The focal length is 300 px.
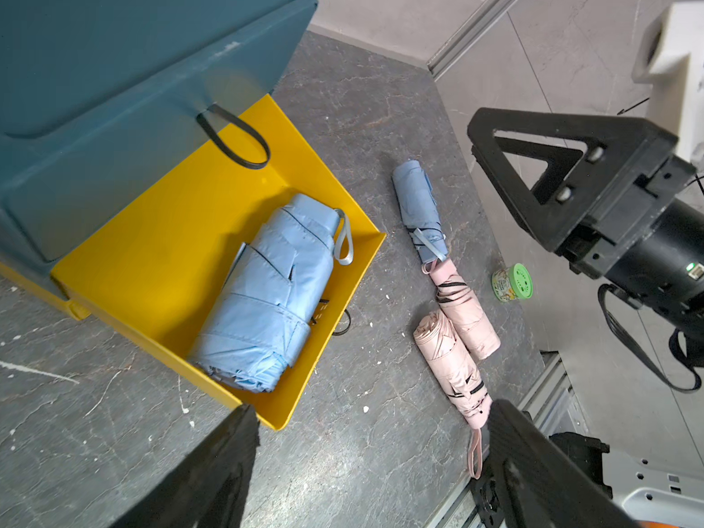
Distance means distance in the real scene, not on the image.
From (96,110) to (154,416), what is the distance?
252 mm

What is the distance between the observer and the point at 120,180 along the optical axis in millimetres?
141

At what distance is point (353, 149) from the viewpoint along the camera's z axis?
1.628 ft

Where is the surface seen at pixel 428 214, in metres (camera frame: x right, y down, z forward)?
(0.124, -0.074, 0.477)

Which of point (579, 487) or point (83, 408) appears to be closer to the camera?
point (579, 487)

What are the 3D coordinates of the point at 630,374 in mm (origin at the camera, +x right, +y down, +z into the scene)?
(583, 217, 601)

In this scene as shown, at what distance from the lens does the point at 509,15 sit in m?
0.63

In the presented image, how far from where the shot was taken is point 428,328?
43.6cm

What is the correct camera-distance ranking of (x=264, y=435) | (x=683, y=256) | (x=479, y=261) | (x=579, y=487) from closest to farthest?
(x=579, y=487)
(x=683, y=256)
(x=264, y=435)
(x=479, y=261)

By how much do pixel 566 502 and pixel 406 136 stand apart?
604mm

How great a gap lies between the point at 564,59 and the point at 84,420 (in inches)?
34.24

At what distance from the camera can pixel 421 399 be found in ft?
1.44

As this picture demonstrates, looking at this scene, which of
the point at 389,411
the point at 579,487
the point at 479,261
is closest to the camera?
the point at 579,487

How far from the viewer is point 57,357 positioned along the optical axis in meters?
0.25

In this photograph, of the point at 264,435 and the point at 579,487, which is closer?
the point at 579,487

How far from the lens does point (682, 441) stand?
0.56 metres

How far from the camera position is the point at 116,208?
0.523 feet

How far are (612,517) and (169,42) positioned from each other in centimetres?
19.4

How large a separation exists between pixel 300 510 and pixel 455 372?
9.63 inches

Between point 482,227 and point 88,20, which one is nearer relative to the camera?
point 88,20

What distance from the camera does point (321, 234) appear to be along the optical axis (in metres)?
0.28

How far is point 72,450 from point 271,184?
250mm

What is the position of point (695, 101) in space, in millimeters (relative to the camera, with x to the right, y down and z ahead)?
(175, -77, 138)
